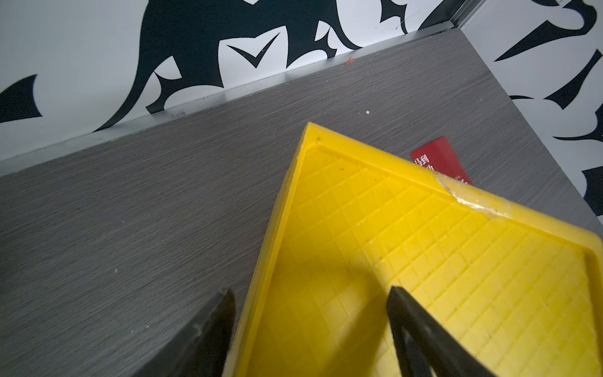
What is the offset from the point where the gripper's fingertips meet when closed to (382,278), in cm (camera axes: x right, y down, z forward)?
(3.4, -0.9, 0.1)

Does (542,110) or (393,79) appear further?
(542,110)

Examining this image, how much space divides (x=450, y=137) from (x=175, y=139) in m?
0.512

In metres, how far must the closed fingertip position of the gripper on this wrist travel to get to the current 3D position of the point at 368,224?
0.044

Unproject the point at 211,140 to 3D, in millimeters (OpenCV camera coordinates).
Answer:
(-148, -60, 325)

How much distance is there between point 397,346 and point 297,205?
66 mm

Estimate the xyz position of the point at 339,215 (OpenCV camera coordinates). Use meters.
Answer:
(0.016, 0.015, 0.102)

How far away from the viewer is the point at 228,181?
31.4 centimetres

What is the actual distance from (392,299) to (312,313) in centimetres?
3.3

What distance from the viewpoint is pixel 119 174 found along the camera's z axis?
0.934 ft

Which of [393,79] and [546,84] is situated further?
[546,84]

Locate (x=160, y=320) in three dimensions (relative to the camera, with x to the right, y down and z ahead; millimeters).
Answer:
(-175, 156, 250)

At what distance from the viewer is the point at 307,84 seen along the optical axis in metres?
0.395

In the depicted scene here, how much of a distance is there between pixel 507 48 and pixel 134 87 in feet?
2.716

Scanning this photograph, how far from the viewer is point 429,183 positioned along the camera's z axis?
115 mm

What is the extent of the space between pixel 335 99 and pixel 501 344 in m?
0.372

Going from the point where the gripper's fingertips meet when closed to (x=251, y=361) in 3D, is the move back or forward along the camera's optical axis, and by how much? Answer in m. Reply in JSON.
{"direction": "back", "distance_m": 0.017}

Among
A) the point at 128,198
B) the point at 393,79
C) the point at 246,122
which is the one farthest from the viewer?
the point at 393,79

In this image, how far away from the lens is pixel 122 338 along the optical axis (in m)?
0.239

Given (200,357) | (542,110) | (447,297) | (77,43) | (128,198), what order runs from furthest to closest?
1. (542,110)
2. (128,198)
3. (77,43)
4. (447,297)
5. (200,357)

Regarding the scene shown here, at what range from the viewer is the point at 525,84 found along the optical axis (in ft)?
1.798

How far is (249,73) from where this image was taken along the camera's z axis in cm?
37.1

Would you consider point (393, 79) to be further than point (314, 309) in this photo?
Yes

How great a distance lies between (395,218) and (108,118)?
396mm

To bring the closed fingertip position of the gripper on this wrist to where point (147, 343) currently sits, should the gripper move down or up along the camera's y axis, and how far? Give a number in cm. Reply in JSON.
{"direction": "down", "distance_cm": 12.5}

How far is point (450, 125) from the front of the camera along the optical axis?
0.449 meters

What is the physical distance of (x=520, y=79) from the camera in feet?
1.810
